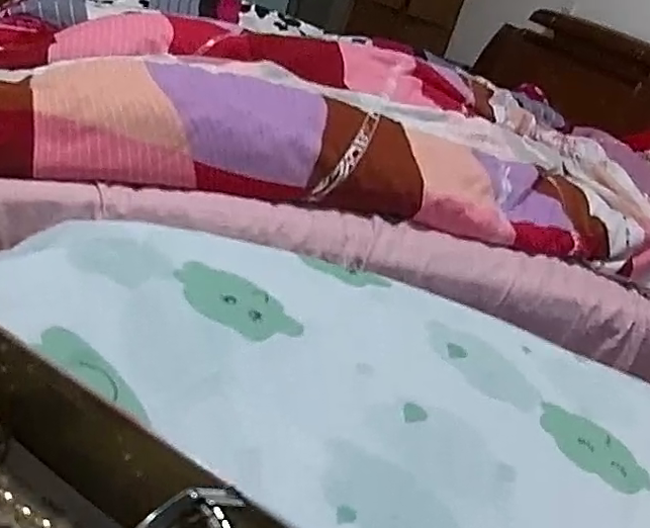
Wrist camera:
Can you tell how far the shallow metal tin at pixel 11,369 is from the camera? Report lengths in mm. Leave out the unit. 160
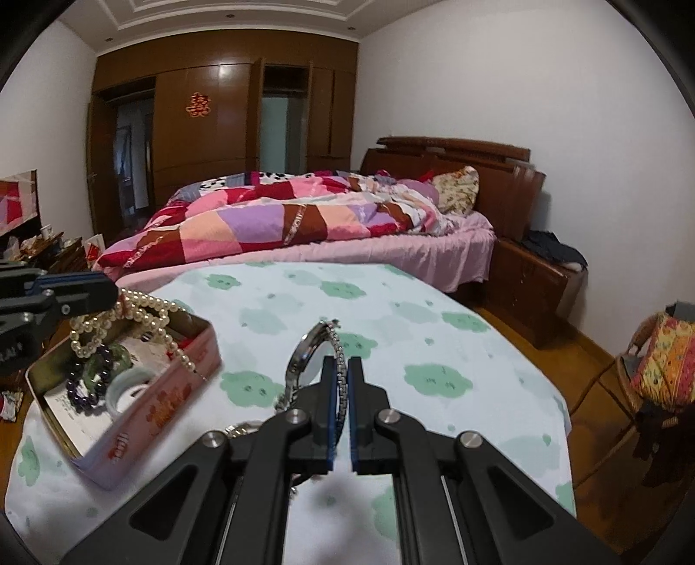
Can you tell how far the surface at 388,178 is from the camera? Report lengths in mm. Leave out the unit. 2034
